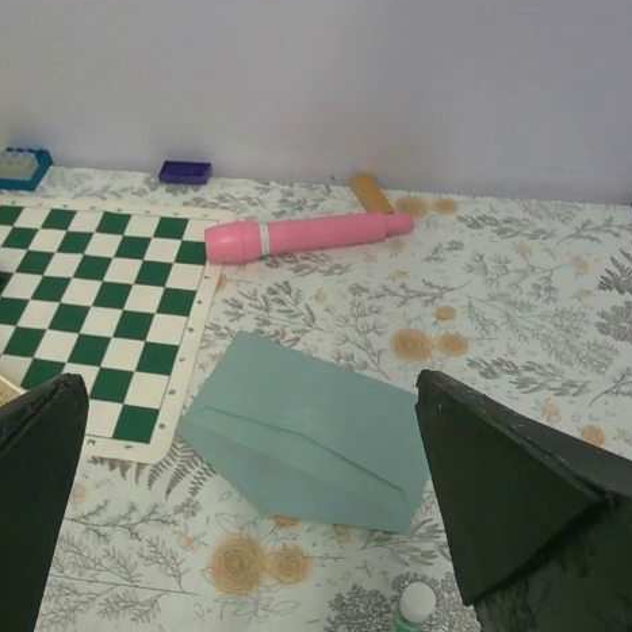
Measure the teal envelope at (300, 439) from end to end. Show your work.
True size ~ 21.7 cm
Edge pixels: (195, 401), (424, 484)
Size in pixels = sqrt((424 - 195)**2 + (484 - 401)**2) = 244 px
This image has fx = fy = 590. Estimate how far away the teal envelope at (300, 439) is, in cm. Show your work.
Depth = focal length * true size / size in pixels = 590 * 21.7 / 244 = 52.5 cm
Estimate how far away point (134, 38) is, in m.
0.641
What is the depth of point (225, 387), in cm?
56.2
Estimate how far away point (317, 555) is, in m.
0.462
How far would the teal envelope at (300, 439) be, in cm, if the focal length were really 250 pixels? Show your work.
Depth = focal length * true size / size in pixels = 250 * 21.7 / 244 = 22.2 cm
